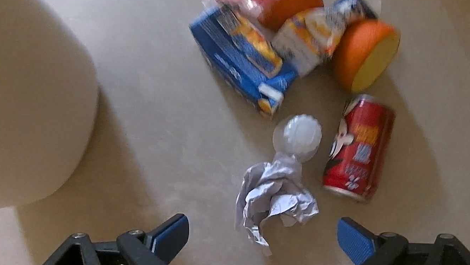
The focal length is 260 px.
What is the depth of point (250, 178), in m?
0.237
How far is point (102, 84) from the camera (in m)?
0.258
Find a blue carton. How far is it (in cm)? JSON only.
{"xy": [237, 57], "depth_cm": 23.3}
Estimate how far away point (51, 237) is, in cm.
23.5
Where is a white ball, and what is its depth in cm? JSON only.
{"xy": [297, 137], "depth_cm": 22.9}
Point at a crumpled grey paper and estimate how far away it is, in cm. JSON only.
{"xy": [273, 195], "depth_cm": 23.7}
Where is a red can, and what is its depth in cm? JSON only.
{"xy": [359, 149], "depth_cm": 21.9}
